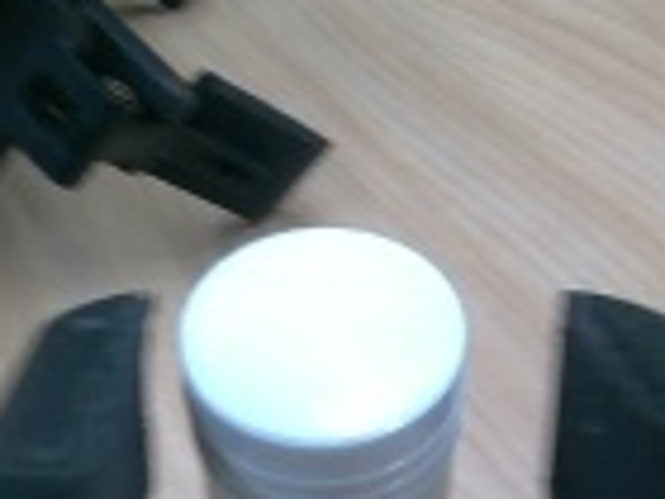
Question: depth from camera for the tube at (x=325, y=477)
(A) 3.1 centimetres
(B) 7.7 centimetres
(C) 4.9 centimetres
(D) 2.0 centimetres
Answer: (B) 7.7 centimetres

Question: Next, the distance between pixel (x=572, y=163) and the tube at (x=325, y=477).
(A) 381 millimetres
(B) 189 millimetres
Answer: (B) 189 millimetres

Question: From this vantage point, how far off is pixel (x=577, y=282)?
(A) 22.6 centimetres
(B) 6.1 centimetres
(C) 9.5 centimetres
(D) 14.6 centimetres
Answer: (A) 22.6 centimetres

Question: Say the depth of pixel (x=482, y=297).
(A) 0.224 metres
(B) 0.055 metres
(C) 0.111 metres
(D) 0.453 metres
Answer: (A) 0.224 metres

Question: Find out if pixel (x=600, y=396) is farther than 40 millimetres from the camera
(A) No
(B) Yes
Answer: (B) Yes

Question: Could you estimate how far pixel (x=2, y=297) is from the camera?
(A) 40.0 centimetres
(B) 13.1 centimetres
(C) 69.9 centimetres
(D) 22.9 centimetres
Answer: (D) 22.9 centimetres

